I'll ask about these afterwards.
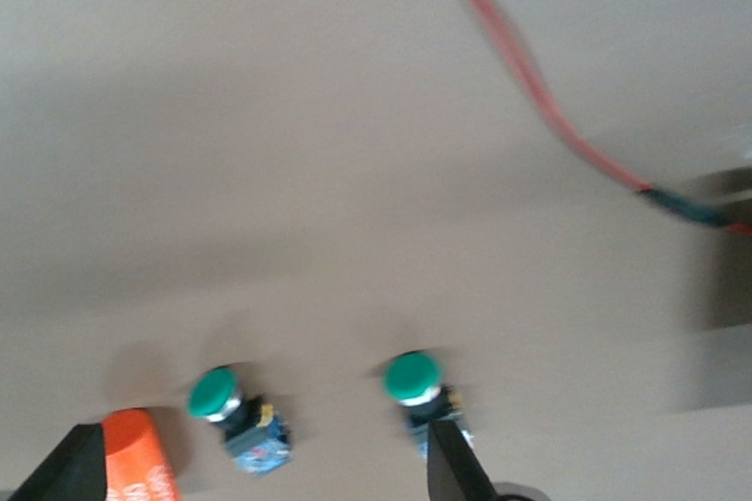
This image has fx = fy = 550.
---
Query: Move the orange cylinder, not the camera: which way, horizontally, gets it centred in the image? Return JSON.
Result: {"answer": "right"}
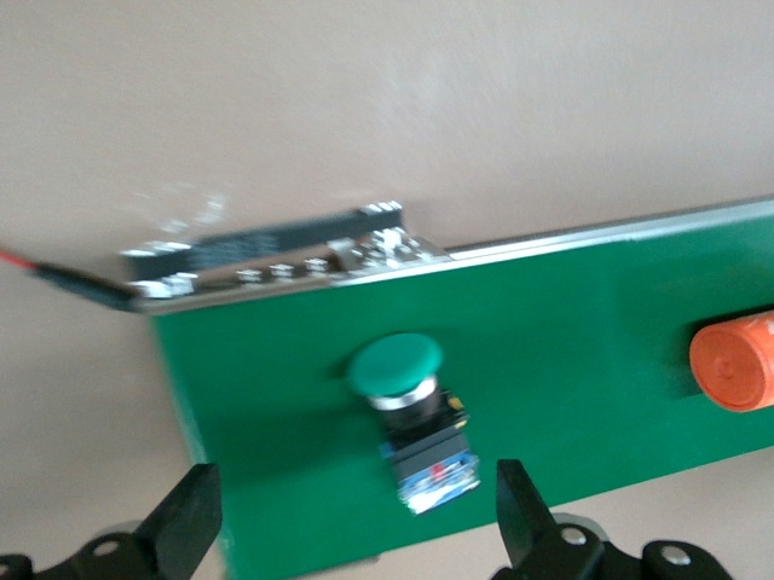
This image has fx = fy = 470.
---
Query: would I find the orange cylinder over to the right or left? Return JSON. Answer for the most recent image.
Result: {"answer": "right"}
